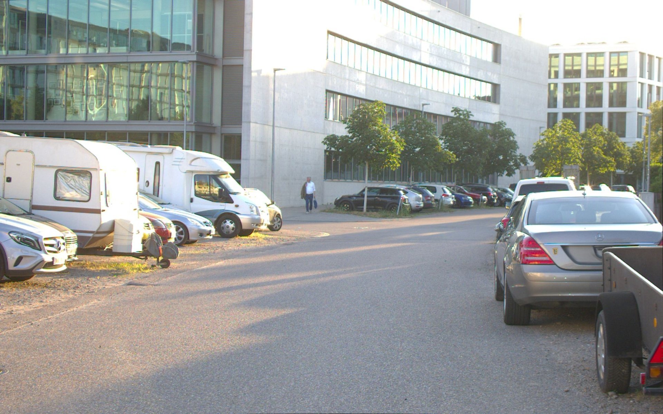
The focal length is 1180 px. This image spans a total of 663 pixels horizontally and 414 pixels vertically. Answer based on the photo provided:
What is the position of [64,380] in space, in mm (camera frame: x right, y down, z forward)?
(-2126, 1417, 9493)

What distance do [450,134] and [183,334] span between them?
65.9 meters

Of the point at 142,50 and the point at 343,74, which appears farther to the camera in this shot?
the point at 343,74

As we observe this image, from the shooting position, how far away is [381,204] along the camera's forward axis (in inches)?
2346

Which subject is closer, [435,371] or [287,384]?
[287,384]

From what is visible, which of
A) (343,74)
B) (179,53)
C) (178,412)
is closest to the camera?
(178,412)

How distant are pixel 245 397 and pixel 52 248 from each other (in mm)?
9412

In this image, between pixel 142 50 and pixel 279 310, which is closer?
pixel 279 310

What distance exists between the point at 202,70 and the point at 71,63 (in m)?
7.76

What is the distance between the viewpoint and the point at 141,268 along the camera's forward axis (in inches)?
863

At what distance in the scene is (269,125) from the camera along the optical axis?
58.5 meters

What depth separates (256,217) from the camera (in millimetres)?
35647

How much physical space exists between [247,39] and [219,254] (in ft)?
112

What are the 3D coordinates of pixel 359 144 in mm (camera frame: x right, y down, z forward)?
(1478, -2879, 58564)

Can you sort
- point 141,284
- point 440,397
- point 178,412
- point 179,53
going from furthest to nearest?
point 179,53 > point 141,284 > point 440,397 > point 178,412

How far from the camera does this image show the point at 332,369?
398 inches

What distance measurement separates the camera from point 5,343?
38.5ft

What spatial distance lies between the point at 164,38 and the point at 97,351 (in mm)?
49992

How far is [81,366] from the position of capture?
10.2 metres

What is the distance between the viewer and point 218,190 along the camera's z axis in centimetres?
3735

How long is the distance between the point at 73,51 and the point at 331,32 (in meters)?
15.0

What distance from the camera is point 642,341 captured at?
8407 millimetres

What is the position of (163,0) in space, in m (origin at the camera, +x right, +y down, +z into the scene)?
(-8.37, -10.14, 59.58)
